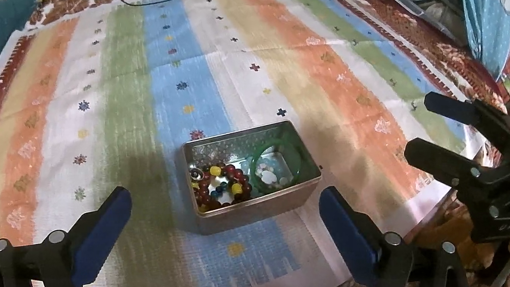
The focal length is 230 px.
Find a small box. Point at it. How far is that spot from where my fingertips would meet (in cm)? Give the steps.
Where the fingertips would meet: pixel (224, 185), depth ≈ 13.1 cm
Small box: pixel (291, 159), depth ≈ 29.5 cm
Ahead = object depth - fingertip depth = 29.5 - 13.1 = 16.4 cm
Right of the fingertips ≈ 8.8 cm
Down from the fingertips ≈ 1.1 cm
Distance = √(ahead² + right² + down²) = √(16.4² + 8.8² + 1.1²) = 18.6 cm
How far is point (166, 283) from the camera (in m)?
0.209
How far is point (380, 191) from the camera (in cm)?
27.8
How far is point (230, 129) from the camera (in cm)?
36.1
